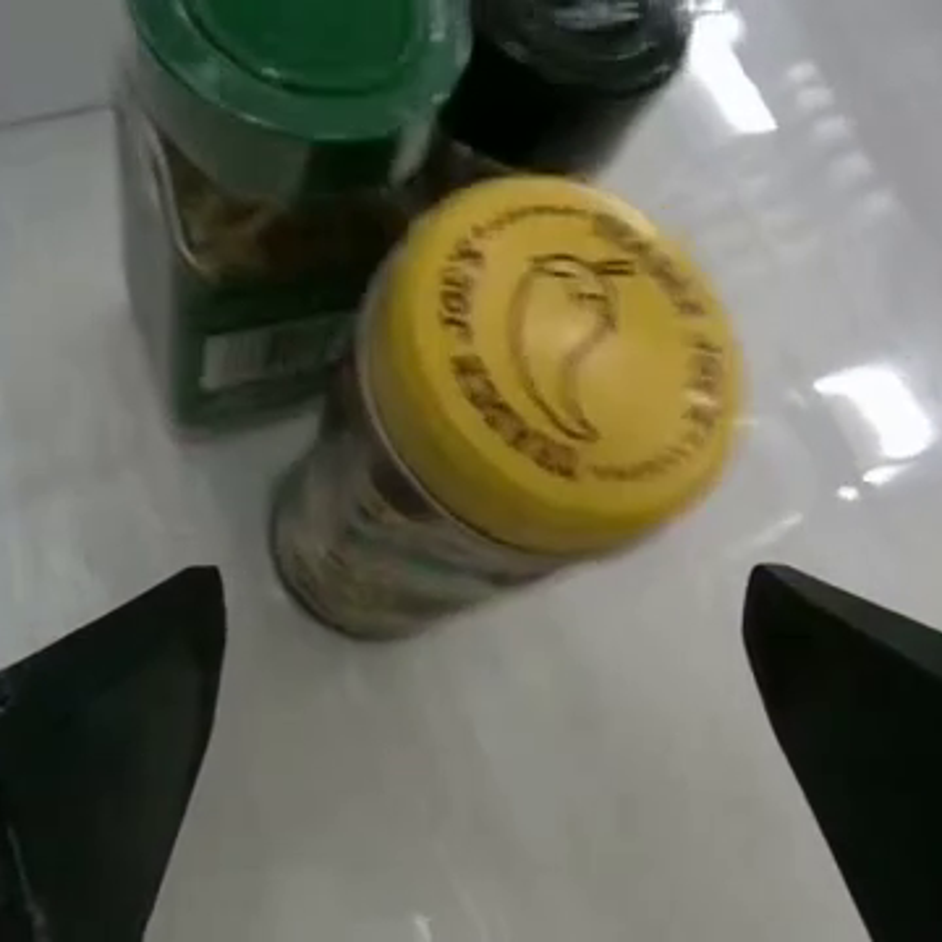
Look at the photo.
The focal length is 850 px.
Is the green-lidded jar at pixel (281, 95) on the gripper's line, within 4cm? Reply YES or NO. NO
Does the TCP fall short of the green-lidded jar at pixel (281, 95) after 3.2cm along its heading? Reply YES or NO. NO
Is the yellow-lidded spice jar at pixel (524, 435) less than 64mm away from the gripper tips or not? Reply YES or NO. YES
